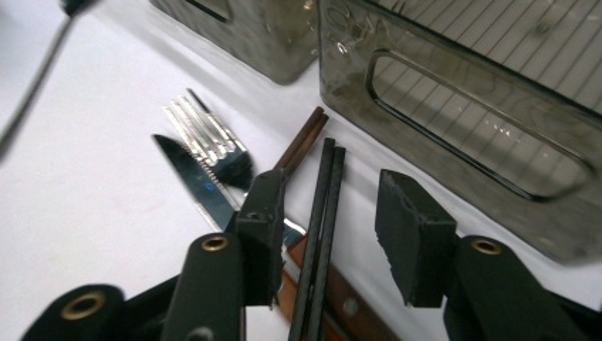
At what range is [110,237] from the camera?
6.35 inches

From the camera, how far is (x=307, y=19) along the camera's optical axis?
16.6 centimetres

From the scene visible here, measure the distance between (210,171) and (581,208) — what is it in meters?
0.160

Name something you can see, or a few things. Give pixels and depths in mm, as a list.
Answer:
- wooden-handled knife (188, 179): 170 mm
- fork (213, 142): 179 mm

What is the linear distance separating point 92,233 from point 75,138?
0.068 metres

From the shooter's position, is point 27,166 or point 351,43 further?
point 27,166

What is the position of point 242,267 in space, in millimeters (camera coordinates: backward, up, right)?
(-61, -19, -12)

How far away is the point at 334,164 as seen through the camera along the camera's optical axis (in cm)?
16.1

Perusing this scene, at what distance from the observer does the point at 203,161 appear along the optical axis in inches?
6.85

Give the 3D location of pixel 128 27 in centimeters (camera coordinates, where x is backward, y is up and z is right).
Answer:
(-23.3, 10.9, -13.1)

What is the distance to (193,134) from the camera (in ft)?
0.601

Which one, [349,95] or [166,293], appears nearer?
[166,293]

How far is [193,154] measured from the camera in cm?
17.7

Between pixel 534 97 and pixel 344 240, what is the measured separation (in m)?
0.095

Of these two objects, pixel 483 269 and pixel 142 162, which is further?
pixel 142 162

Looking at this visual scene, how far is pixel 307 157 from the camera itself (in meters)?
0.171

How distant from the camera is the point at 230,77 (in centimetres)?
20.0

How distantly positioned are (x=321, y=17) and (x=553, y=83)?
14.3 centimetres
